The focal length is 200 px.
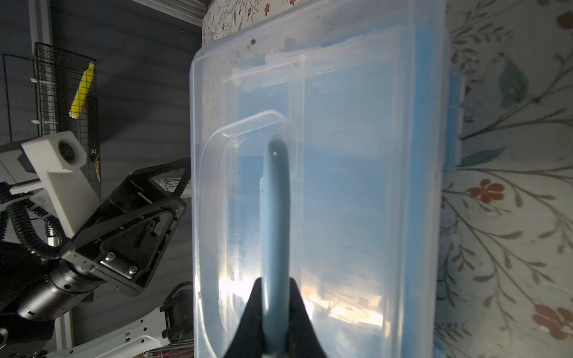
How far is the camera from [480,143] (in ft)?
0.459

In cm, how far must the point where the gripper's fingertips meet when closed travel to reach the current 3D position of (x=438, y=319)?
16.0

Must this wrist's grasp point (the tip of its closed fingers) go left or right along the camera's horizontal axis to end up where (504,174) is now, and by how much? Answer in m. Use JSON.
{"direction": "right", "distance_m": 0.151}

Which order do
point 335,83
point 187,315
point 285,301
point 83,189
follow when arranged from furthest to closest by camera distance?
point 187,315 → point 83,189 → point 335,83 → point 285,301

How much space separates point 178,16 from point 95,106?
1.291ft

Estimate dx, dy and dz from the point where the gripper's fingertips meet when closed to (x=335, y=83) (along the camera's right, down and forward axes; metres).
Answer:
(0.035, -0.100, 0.022)

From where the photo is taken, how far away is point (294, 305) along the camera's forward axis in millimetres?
73

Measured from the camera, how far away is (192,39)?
0.680m

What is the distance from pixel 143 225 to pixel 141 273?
4.0cm

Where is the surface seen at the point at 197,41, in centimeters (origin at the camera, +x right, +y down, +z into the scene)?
(-27.0, -42.8, 68.9)

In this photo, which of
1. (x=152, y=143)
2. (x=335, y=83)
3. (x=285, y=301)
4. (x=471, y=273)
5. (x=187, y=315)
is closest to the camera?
(x=285, y=301)

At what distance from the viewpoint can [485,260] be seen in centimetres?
14.0

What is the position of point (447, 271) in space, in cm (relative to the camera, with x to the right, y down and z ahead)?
(13.4, 7.1, 15.7)

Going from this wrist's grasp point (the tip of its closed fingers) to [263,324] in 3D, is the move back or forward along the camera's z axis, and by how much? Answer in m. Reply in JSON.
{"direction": "back", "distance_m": 0.028}

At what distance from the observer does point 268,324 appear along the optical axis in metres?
0.064

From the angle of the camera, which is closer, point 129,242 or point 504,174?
point 504,174

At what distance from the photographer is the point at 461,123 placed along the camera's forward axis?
146mm

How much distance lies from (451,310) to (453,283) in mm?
20

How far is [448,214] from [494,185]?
0.033 meters

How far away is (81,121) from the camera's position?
44.1cm

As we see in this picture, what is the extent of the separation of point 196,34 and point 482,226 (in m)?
0.837

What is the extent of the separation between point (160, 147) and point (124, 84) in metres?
0.192

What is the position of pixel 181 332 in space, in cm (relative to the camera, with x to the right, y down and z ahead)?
(-19.8, 30.9, 41.8)

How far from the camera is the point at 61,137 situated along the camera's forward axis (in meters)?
0.178

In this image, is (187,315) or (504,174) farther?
(187,315)

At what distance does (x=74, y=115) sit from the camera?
43.3 cm
